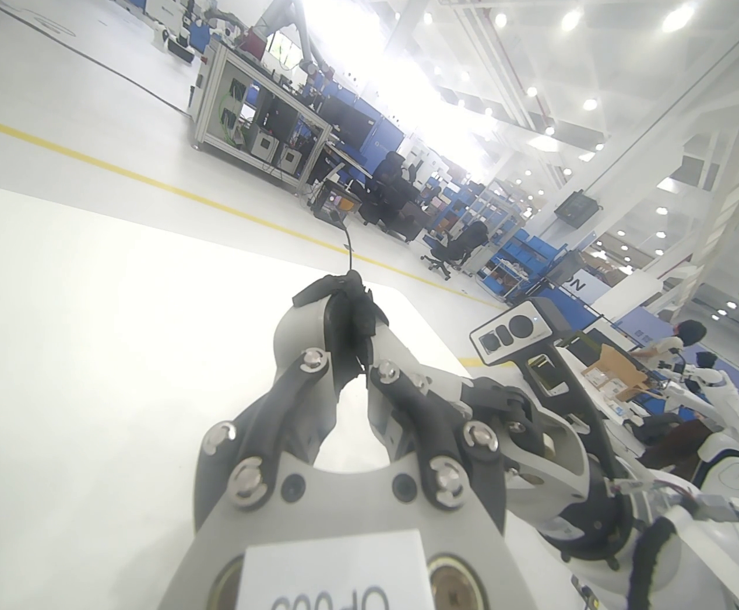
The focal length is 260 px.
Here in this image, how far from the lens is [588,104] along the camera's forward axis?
237.30 inches

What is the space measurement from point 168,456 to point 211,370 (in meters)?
0.099

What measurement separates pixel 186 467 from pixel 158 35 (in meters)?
7.764

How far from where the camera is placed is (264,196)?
2.708m

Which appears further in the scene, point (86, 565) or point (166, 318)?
point (166, 318)

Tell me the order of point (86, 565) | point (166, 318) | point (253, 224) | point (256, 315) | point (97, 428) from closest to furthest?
point (86, 565) < point (97, 428) < point (166, 318) < point (256, 315) < point (253, 224)

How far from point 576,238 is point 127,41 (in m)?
9.245

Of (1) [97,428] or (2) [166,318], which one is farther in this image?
(2) [166,318]

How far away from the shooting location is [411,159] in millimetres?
4405

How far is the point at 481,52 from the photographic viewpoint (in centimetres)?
606.2

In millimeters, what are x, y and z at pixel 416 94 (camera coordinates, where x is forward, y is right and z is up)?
(6337, 1106, 5114)

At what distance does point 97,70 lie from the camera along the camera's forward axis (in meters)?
2.592

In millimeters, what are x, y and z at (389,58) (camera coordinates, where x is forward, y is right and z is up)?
(6002, 436, 5702)

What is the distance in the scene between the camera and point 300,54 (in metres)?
2.848

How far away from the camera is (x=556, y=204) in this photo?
20.902 feet

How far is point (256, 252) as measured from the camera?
1.843 meters

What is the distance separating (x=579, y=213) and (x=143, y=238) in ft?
25.255

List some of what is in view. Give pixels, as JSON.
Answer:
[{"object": "thin black zip tie", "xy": [349, 247]}]
